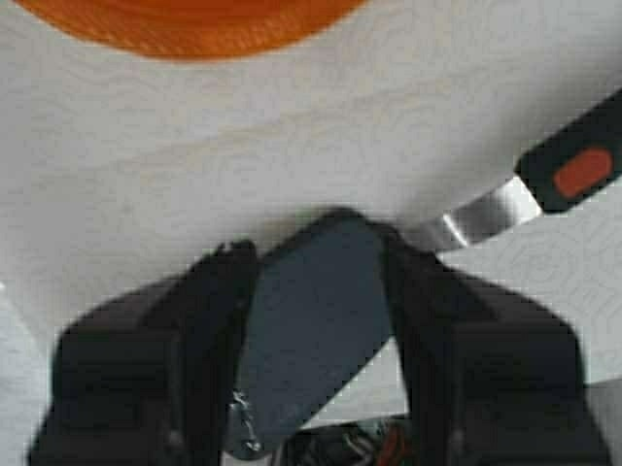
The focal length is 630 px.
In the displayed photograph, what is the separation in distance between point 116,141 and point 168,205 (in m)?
0.035

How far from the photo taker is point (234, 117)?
9.62 inches

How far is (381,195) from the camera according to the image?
0.260m

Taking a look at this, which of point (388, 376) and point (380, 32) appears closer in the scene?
point (380, 32)

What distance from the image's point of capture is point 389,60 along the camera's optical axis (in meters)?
0.230

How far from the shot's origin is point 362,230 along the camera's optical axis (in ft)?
0.809

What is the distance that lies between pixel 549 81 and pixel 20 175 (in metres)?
0.218

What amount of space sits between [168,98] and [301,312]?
9.8 cm

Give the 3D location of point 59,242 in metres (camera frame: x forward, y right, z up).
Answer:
(0.279, -0.124, -0.011)

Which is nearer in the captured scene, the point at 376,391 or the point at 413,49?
the point at 413,49

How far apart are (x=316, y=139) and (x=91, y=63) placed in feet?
0.296

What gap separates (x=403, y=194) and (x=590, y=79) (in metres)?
0.084

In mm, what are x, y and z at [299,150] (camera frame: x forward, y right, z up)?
(250, -15, 27)

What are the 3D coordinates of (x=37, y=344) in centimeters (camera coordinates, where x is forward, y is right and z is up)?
(30.0, -14.5, -6.1)

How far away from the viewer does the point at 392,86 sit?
0.235 meters

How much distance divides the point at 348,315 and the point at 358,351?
16 mm

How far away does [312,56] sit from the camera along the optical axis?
0.230 metres

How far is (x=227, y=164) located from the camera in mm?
255

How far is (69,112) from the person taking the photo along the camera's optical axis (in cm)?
24.7

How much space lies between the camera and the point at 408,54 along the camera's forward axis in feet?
0.750
